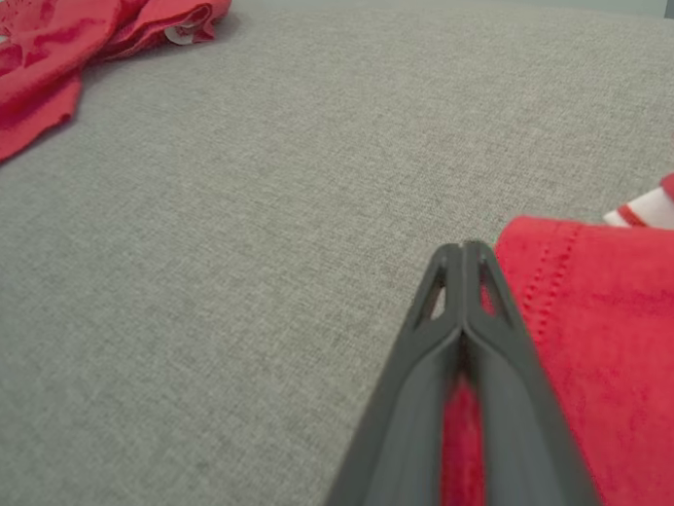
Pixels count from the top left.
[INFO] estimated depth of the point at 411,93 (m): 0.235
[INFO] the point at 164,1 z distance from camera (m): 0.350
[INFO] lens-to-point at 29,382 distance (m): 0.184
[INFO] camera-to-point at 591,202 distance (m): 0.155
[INFO] the point at 229,83 z-depth (m): 0.291
